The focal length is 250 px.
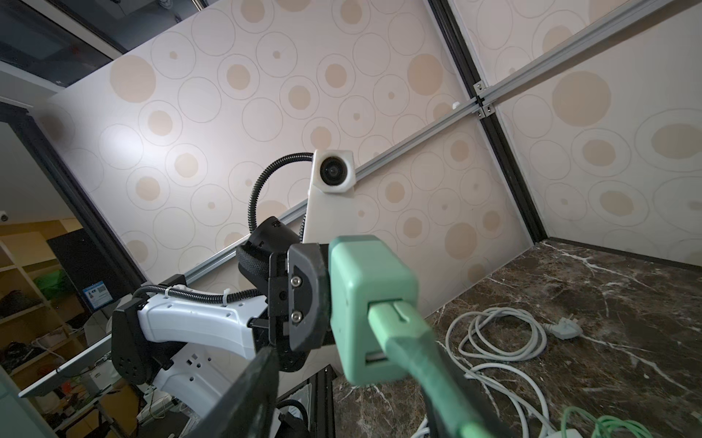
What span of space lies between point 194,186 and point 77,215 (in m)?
0.266

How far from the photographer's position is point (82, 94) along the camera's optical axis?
1.945ft

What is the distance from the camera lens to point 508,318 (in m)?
0.535

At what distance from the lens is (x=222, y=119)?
2.085 ft

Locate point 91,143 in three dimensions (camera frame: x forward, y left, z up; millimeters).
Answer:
(605, 637, 170)

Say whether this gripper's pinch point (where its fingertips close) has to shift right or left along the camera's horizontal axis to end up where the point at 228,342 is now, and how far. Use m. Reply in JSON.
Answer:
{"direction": "left", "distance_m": 0.146}

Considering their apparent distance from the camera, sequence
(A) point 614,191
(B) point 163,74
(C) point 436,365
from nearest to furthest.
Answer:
(C) point 436,365
(A) point 614,191
(B) point 163,74

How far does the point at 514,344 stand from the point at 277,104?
740 millimetres

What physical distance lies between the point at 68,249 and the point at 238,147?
1.811ft

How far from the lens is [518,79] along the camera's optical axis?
1.827 ft

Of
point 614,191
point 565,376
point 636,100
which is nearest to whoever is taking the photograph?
point 565,376

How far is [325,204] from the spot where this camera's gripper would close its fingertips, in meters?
0.129

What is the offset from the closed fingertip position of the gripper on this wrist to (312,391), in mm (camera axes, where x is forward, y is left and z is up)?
(567, 102, -391)

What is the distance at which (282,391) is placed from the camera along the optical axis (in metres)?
0.731

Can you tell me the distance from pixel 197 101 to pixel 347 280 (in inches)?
28.68

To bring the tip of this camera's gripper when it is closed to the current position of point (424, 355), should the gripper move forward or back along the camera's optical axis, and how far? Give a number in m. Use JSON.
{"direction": "back", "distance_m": 0.029}

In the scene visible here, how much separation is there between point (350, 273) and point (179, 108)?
74.2cm

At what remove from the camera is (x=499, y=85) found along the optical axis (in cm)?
60.1

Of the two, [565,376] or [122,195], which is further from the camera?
[122,195]

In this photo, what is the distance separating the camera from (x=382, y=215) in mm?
710

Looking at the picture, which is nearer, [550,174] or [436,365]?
[436,365]

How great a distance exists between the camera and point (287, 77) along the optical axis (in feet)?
2.119

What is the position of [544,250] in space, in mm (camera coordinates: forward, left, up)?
(658, -518, -86)

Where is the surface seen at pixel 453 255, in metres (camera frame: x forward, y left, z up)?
(0.746, -0.310, -0.109)

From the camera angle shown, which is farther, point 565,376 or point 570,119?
point 570,119

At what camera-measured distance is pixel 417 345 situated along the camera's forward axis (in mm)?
66

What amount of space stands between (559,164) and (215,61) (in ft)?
2.904
